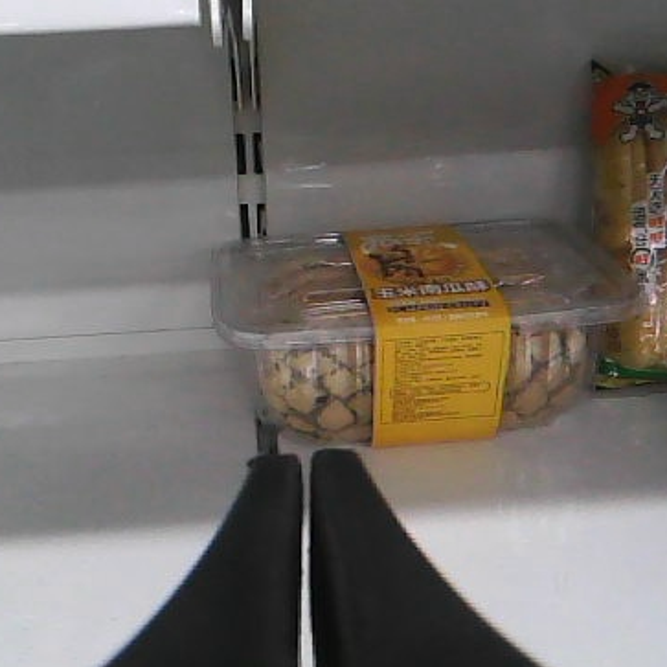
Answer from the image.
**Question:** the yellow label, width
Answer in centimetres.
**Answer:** approximately 7.1 centimetres

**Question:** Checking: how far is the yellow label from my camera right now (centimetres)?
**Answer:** approximately 48.1 centimetres

